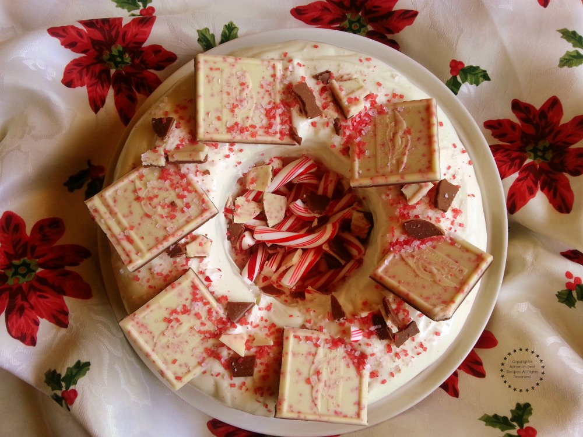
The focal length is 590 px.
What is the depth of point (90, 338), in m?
0.416
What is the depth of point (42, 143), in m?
0.415
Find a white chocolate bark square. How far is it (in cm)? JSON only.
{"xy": [150, 211], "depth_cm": 36.9}
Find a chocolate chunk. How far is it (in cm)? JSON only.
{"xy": [422, 229], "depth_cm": 37.2}
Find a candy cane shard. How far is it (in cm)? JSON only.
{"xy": [297, 236], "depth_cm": 44.2}
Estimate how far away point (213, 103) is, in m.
0.370
